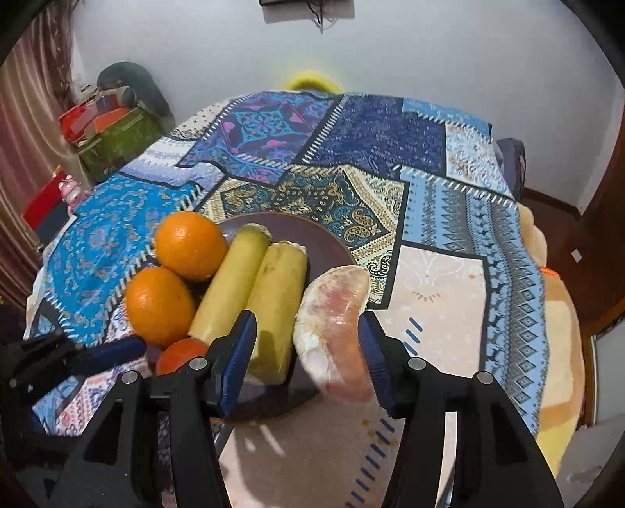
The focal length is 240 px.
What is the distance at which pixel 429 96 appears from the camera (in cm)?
86.3

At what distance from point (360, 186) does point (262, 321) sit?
207 mm

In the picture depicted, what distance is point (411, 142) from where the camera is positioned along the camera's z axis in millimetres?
312

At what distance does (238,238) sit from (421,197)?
21.9 cm

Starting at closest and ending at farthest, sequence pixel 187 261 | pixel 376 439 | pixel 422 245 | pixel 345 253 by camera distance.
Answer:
pixel 376 439 → pixel 187 261 → pixel 345 253 → pixel 422 245

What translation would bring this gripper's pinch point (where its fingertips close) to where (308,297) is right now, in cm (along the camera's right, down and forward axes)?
(0.1, -1.0, 3.7)

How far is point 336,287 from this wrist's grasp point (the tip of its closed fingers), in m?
0.049

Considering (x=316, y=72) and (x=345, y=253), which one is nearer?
(x=345, y=253)

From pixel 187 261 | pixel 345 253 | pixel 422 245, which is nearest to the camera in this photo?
pixel 187 261

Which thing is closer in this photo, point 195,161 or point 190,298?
point 190,298

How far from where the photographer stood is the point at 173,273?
0.169 meters

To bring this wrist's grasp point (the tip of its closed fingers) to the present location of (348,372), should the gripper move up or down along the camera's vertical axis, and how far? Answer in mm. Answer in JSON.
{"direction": "down", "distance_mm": 27}

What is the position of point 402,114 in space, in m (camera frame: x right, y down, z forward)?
(0.171, -0.254, 0.345)

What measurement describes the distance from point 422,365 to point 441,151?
0.347 metres

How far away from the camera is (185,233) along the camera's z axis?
0.561ft

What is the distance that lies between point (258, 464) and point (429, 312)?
174 mm

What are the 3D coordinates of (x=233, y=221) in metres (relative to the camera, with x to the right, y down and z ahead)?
(-0.072, -0.038, 0.234)

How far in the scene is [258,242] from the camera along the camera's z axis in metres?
0.200

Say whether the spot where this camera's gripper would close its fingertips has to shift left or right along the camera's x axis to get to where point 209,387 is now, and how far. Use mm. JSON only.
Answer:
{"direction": "left", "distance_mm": 33}

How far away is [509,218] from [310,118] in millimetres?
365

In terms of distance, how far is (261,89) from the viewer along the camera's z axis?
101.4cm

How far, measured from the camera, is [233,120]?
14.17 inches

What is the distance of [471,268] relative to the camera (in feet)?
0.635

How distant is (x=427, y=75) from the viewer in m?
0.777

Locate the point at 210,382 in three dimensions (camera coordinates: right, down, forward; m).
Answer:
(-0.032, 0.042, 0.070)

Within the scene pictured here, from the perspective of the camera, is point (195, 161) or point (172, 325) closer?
point (172, 325)

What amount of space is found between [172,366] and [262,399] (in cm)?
6.3
